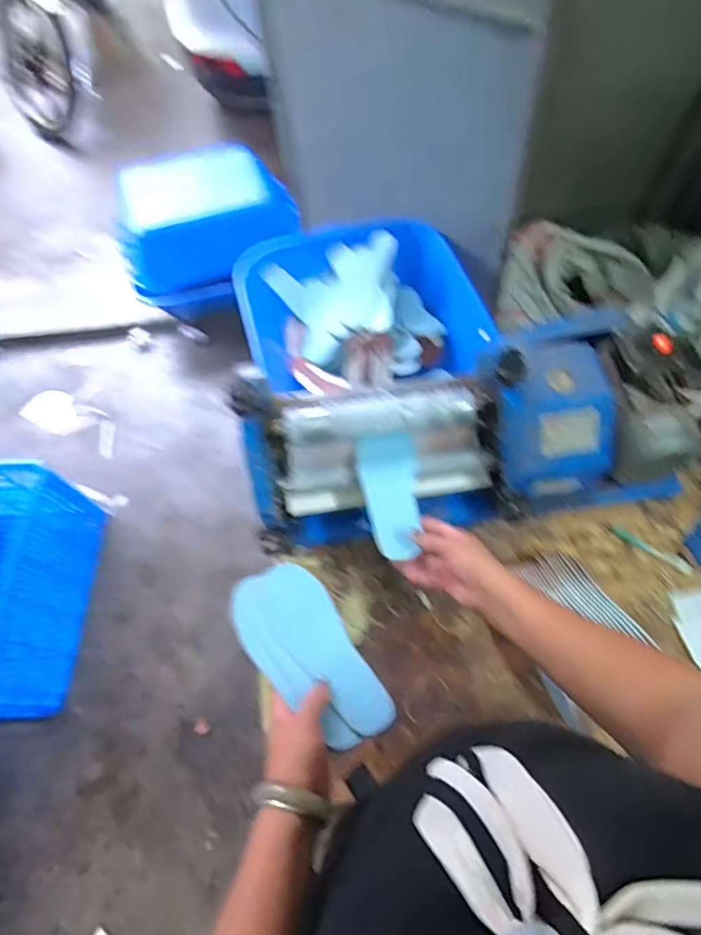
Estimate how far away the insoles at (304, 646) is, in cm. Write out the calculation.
Opposite edges: (253, 574), (356, 746)
True size ≈ 22.2 cm
Size in pixels = sqrt((356 - 253)^2 + (746 - 574)^2) = 200 px
Focal length ≈ 520 px
Depth = focal length * true size / size in pixels = 520 * 22.2 / 200 = 57.7 cm
